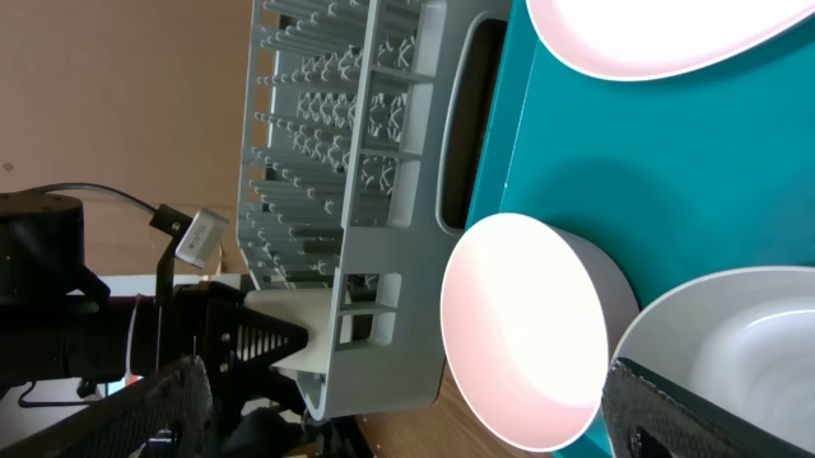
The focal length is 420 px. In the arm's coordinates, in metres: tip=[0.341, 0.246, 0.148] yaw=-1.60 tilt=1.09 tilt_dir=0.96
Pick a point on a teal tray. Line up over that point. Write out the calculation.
Teal tray: at (657, 166)
Going straight down, the gripper lands at: (680, 330)
Offset right in the image ≈ -0.020 m
Offset up in the image ≈ 0.073 m
Image right, in the arm's axes = (cos(yaw), sin(yaw)) = (cos(-1.60), sin(-1.60)) = (-0.029, -1.000)
Image up, in the arm's axes = (-sin(yaw), cos(yaw)) = (1.000, -0.029)
Move = offset right × image right + offset up × image up = -0.020 × (-0.029, -1.000) + 0.073 × (1.000, -0.029) = (0.074, 0.018) m
New position = tip + move = (0.341, 0.246) + (0.074, 0.018) = (0.415, 0.264) m
Length of the move = √(0.074² + 0.018²) = 0.076 m
Lined up before moving (within 0.02 m)? 0.076 ≥ 0.02, so no
